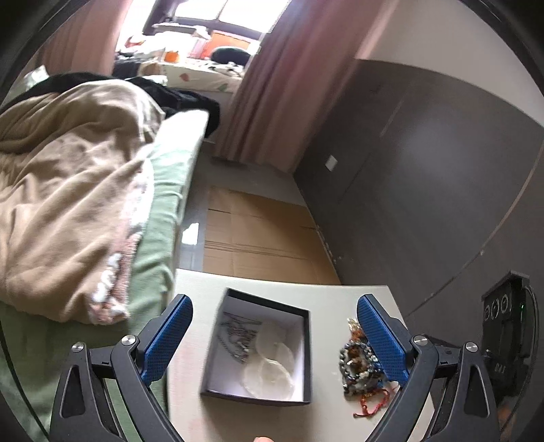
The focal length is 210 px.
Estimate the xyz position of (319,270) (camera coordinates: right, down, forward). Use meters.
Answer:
(0.239, 0.175, 1.066)

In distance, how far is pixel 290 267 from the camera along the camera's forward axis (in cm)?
100.3

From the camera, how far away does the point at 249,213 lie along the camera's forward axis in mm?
1183

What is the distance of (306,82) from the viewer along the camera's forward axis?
1.141m

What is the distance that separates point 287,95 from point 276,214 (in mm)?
836

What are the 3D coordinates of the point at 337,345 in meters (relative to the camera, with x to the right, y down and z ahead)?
(0.098, 0.168, 0.281)

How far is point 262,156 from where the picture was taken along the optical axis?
4.955ft

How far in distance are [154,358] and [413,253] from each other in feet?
2.831

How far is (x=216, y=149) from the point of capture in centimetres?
138.9

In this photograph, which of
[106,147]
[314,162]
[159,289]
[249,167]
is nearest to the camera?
[159,289]

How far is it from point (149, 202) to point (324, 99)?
1401mm

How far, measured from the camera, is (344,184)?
1.135m

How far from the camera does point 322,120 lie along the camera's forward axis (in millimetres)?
1370

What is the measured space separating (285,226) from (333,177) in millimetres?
435

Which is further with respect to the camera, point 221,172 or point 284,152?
point 284,152

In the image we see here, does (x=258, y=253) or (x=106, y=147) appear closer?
(x=106, y=147)

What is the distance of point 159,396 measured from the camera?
5.89 inches
